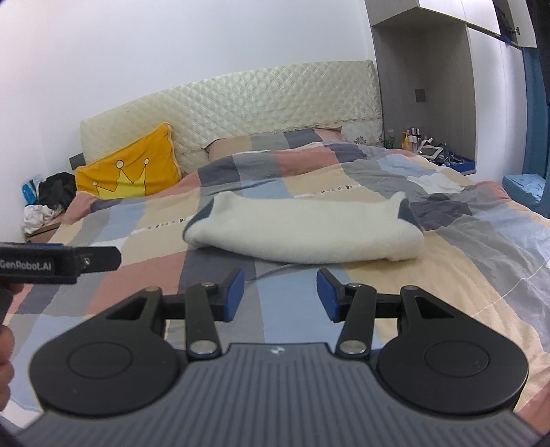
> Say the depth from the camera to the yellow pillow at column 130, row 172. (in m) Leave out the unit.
1.104
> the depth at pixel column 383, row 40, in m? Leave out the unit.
1.183
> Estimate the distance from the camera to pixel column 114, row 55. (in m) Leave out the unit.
1.075
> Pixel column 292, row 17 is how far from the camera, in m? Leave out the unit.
1.158
